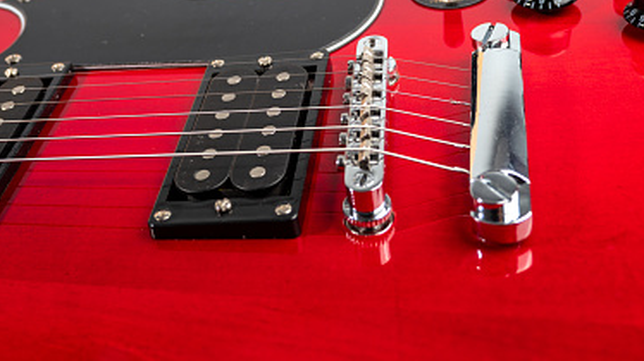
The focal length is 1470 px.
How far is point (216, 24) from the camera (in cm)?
63.8
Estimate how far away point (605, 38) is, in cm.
59.3
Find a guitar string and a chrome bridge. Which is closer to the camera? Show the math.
Guitar string: at (176, 64), depth: about 61.6 cm
Chrome bridge: at (367, 138), depth: about 54.1 cm
Comparison: 54.1 < 61.6
Closer: chrome bridge
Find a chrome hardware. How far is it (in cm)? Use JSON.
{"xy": [498, 138], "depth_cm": 52.4}
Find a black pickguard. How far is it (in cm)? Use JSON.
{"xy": [186, 21], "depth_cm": 64.5}
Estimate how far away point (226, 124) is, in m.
0.57
